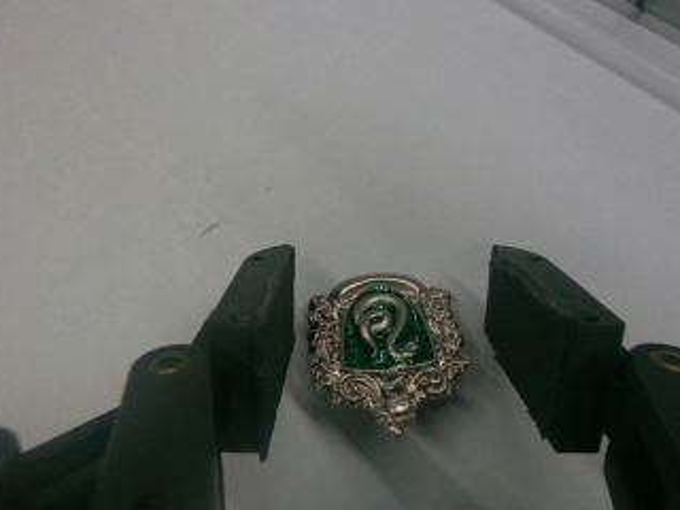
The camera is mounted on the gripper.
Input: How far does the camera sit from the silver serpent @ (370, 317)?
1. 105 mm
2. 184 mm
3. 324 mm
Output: 1
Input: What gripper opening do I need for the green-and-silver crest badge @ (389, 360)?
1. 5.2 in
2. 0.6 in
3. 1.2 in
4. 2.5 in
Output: 3
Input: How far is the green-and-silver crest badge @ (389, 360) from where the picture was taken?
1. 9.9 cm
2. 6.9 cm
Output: 1
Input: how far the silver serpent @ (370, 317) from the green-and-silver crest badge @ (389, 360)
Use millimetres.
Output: 11 mm
